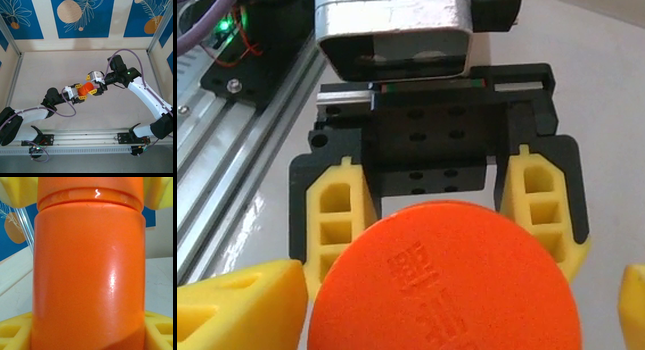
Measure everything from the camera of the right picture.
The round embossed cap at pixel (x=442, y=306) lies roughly 0.7 in from the fingertips.
